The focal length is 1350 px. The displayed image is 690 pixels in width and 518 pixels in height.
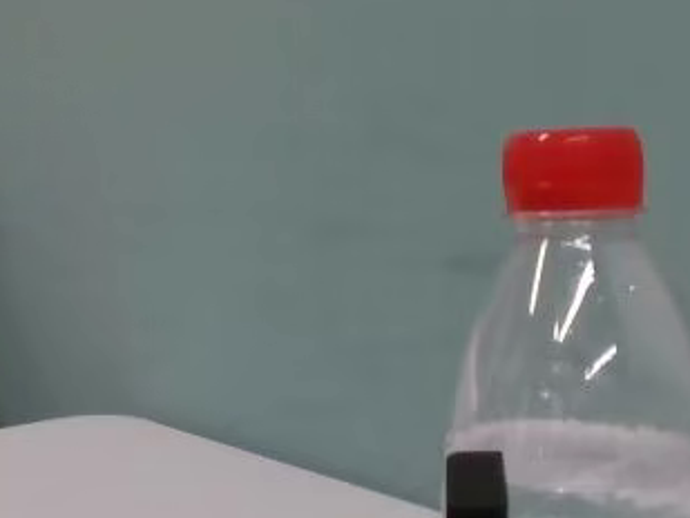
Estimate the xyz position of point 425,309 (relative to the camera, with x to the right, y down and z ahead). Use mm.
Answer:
(46, 29, 770)

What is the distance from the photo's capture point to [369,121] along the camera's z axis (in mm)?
791

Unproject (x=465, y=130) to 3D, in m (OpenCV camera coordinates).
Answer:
(0.065, -0.069, 0.727)

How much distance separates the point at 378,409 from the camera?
815 mm

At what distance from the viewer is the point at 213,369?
3.151 feet

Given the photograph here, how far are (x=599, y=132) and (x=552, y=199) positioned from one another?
18mm

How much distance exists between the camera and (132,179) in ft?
3.331

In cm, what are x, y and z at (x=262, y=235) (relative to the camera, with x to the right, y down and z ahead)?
(-5.4, -1.5, 89.2)

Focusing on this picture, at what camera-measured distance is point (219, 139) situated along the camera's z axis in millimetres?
918

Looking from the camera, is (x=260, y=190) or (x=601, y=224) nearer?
(x=601, y=224)

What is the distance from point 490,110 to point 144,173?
36.9 cm

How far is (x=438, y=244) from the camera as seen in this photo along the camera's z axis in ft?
2.476

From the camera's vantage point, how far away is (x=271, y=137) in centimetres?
87.0

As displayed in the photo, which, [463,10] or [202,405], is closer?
[463,10]

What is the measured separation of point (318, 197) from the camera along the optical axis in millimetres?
838

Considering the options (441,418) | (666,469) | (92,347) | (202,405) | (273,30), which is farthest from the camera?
(92,347)

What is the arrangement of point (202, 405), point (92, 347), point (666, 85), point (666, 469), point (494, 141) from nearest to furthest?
point (666, 469) → point (666, 85) → point (494, 141) → point (202, 405) → point (92, 347)

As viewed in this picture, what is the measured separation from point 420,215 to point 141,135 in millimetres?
309

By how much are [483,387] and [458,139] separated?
1.453 feet

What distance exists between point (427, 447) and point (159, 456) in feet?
0.730

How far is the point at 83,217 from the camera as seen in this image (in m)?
1.084

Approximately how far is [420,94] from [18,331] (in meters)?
0.577

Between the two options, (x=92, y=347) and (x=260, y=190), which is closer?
(x=260, y=190)
